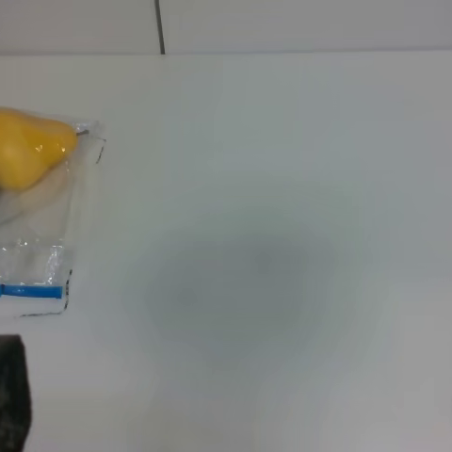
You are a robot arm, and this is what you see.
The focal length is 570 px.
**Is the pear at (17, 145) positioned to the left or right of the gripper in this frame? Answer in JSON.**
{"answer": "left"}

